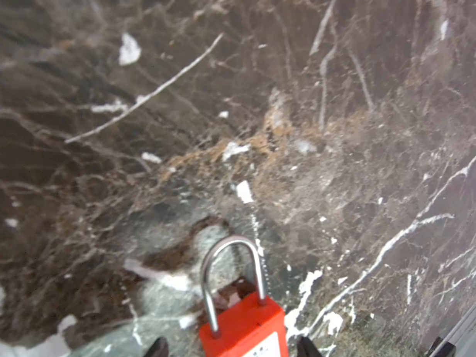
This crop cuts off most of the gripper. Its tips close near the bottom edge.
**if the hand moves 1.5 in straight ahead, does it still fall short of the red padlock
(A) No
(B) Yes**
A

